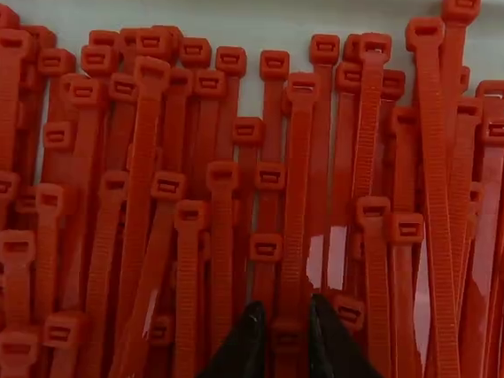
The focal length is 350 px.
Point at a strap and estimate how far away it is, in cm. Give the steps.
Location: (151, 71)
Edge pixels: (135, 298), (153, 59)
Size in the image = sqrt((153 - 135)^2 + (298 - 59)^2) = 240 px
True size: about 6.6 cm
Depth = focal length * true size / size in the image = 350 * 6.6 / 240 = 9.6 cm
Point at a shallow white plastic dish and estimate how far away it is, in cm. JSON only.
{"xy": [257, 18], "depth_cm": 11.1}
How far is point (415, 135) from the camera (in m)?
0.10
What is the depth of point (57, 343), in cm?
8.6
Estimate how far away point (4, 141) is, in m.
0.10
